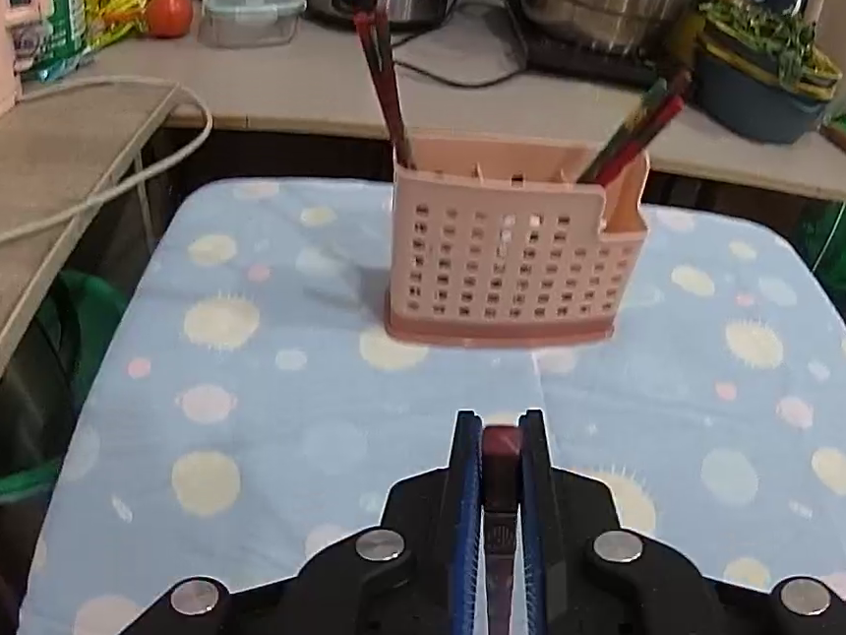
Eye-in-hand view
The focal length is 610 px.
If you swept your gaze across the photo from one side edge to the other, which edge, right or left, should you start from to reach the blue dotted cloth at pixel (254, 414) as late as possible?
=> right
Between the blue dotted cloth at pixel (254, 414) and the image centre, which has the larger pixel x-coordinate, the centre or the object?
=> the centre
